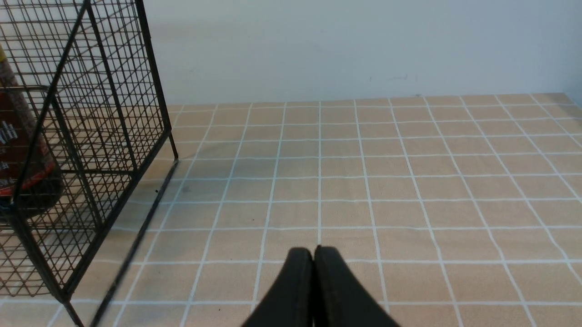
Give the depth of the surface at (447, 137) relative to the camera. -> ~49.8 centimetres.
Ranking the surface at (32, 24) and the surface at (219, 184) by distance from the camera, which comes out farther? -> The surface at (32, 24).
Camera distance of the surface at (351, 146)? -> ~49.1 centimetres.
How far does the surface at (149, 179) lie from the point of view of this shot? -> ~44.6 centimetres.
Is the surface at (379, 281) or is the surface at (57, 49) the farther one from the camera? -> The surface at (57, 49).
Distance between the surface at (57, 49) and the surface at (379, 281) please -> ~51.4 centimetres.
